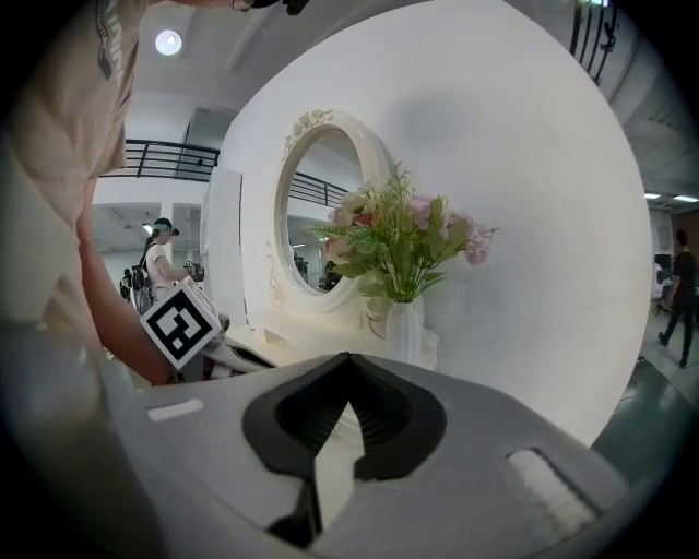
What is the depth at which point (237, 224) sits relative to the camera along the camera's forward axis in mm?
1157

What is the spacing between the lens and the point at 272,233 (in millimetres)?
649

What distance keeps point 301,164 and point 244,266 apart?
3.043ft

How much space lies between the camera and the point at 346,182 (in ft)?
1.41

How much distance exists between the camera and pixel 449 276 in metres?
0.30

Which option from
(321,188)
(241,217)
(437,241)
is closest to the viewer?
(437,241)

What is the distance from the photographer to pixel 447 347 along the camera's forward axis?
0.998 feet

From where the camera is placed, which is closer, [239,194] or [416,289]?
[416,289]

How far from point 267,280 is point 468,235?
0.87 meters

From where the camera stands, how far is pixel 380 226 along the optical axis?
0.21 m

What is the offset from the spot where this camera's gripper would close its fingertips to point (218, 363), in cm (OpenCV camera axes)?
(-13.4, 4.0, 3.2)

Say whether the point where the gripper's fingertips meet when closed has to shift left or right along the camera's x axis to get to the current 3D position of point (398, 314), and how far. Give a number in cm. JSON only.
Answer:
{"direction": "right", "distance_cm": 8.2}

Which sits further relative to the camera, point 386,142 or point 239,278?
point 239,278

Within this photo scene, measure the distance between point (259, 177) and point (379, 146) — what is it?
0.87 metres

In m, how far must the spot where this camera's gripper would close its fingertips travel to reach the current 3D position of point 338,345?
0.32

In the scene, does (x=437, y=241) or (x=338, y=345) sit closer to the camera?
(x=437, y=241)

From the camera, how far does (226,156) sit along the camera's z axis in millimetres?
1769

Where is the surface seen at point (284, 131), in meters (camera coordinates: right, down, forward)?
(-0.332, -0.730, 0.644)

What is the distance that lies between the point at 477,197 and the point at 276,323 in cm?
69.1

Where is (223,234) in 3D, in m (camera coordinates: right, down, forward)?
(-0.987, -0.327, 1.082)

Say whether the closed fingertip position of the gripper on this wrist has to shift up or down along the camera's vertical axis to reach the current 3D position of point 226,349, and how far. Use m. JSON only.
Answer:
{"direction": "down", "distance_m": 0.038}

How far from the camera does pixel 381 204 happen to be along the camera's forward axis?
0.21 meters

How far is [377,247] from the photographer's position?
22.0 centimetres

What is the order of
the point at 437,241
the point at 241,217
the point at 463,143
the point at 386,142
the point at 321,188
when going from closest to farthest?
the point at 437,241 < the point at 463,143 < the point at 386,142 < the point at 321,188 < the point at 241,217

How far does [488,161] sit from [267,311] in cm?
91.0

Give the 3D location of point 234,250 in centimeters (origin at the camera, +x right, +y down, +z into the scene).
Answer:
(-92.4, -20.4, 115.3)

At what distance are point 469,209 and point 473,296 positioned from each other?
164mm
